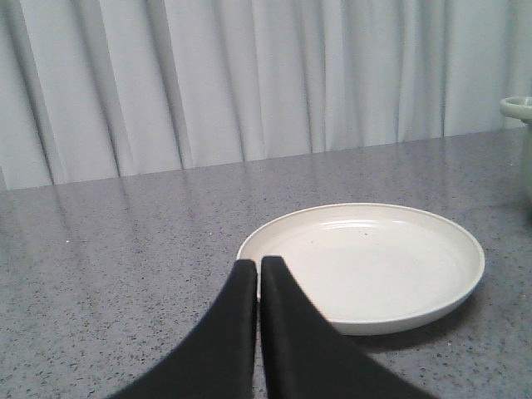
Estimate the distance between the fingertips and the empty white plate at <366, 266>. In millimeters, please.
Approx. 260 mm.
